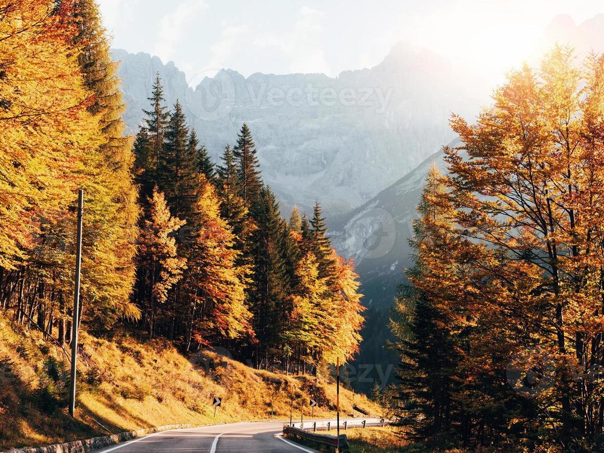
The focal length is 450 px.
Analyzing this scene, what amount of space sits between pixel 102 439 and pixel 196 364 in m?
24.6

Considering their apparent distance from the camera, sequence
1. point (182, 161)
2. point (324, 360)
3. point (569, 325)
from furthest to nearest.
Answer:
1. point (324, 360)
2. point (182, 161)
3. point (569, 325)

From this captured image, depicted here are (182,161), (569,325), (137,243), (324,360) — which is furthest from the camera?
(324,360)

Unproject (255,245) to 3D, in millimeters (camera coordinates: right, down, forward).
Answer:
(-5098, 2098, 48100)

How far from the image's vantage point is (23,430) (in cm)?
971

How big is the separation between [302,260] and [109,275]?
31698mm

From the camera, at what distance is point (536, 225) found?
14667 mm

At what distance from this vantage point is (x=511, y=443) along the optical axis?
17.2 metres

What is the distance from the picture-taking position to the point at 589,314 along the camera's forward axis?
1249cm

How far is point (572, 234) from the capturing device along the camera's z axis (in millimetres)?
12970

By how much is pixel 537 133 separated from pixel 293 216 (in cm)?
6605

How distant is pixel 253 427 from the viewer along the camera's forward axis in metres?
29.9

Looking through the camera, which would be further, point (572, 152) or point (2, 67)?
point (572, 152)

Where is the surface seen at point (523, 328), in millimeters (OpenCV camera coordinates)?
(6332, 2970, 13607)

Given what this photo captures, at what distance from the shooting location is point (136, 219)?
30.2 m

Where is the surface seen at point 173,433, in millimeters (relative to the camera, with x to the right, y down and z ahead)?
(-5931, 9592, 19668)

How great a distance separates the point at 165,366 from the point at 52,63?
83.3 ft

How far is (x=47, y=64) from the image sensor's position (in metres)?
12.0

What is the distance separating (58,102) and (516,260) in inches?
561

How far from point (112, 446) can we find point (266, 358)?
119ft

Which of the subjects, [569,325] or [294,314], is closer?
[569,325]

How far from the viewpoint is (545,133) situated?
46.3ft
